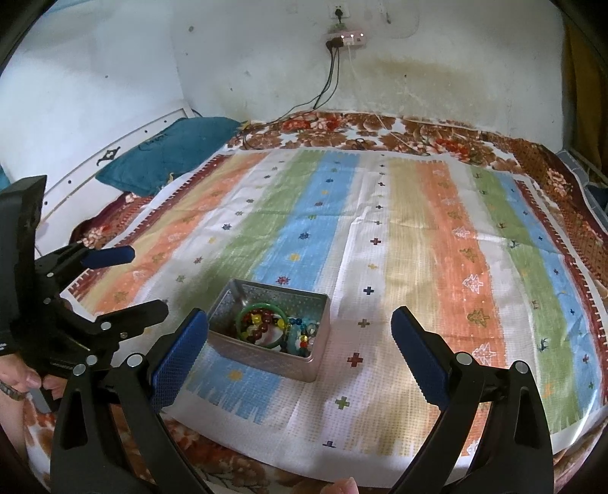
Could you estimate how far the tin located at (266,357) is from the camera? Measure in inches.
Roughly 9.3 in.
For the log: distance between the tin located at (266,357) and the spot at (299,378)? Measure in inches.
2.0 in or so.
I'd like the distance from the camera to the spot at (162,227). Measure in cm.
Depth: 56.4 cm.
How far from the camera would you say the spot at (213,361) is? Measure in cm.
I'd say 28.1 cm.
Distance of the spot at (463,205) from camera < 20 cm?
no
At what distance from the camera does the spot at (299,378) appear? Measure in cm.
It's roughly 24.9 cm from the lens.
